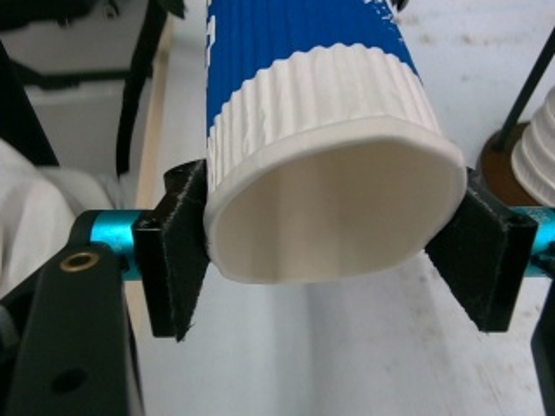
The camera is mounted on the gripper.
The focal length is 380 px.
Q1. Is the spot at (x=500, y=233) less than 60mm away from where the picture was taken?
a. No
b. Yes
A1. a

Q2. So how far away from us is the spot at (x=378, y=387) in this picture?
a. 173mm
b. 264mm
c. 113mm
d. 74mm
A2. a

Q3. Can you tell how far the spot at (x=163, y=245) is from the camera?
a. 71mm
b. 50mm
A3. a

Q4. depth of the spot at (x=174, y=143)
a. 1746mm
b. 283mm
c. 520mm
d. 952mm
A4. b

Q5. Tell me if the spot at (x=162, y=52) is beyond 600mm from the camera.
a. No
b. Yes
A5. a

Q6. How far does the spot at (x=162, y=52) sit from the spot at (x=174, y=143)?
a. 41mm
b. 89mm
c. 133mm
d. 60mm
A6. c

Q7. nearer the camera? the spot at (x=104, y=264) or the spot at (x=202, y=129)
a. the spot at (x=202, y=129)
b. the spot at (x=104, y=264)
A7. b

